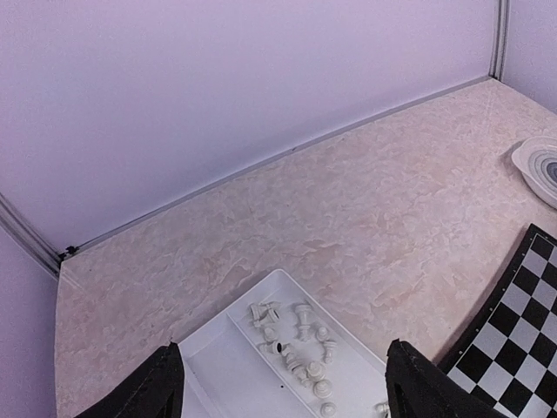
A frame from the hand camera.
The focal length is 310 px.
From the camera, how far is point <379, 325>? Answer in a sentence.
Point <379, 325> has a depth from the camera of 31.3 centimetres.
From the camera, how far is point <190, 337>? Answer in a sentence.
Point <190, 337> has a depth from the camera of 31.8 centimetres.
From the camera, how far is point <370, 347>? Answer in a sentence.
Point <370, 347> has a depth from the camera of 29.9 centimetres.
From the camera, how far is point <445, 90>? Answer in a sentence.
Point <445, 90> has a depth from the camera of 65.0 centimetres.
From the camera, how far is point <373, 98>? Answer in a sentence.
Point <373, 98> has a depth from the camera of 59.8 centimetres.
